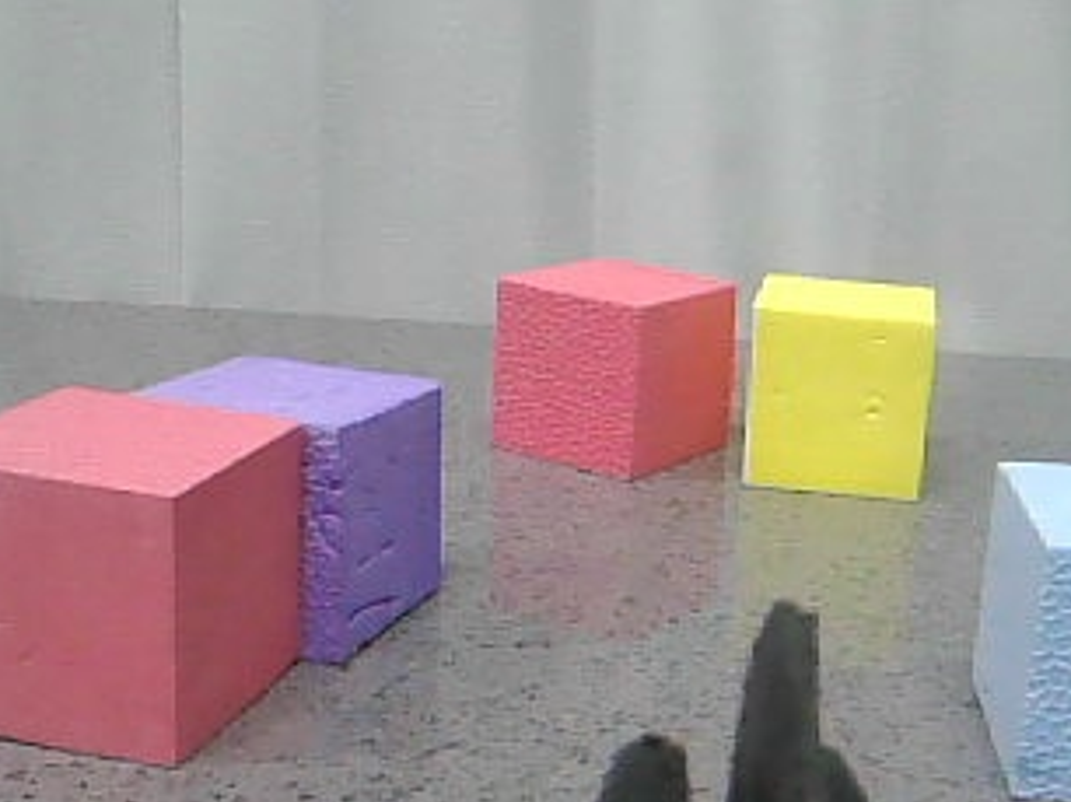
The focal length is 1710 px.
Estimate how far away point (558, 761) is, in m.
0.378
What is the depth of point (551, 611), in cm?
45.9
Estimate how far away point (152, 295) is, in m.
0.783
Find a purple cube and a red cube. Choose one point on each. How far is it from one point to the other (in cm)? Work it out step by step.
Purple cube: at (376, 422), depth ≈ 42.0 cm
Red cube: at (103, 537), depth ≈ 35.0 cm
Offset across the image ≈ 4.8 cm
Depth offset = 42.0 - 35.0 = 7.0 cm
Total distance = sqrt(offset across the image^2 + depth offset^2) = sqrt(4.8^2 + 7.0^2) = 8.5 cm
